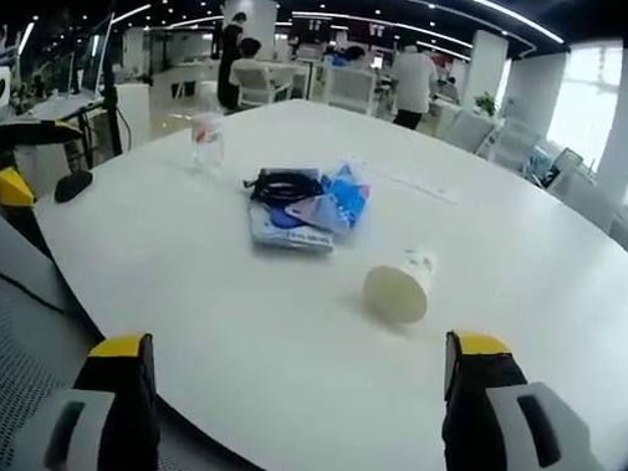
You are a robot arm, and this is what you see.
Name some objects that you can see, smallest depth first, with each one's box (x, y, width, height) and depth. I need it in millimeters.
1. white paper cup: [363, 247, 72, 76], 252 mm
2. blue plastic packet: [286, 165, 83, 70], 398 mm
3. black coiled cable: [244, 169, 79, 39], 431 mm
4. gray mesh chair: [441, 111, 54, 43], 1322 mm
5. gray mesh chair: [325, 67, 52, 49], 2310 mm
6. green potted plant: [475, 92, 21, 25], 2565 mm
7. gray mesh chair: [233, 62, 59, 46], 2793 mm

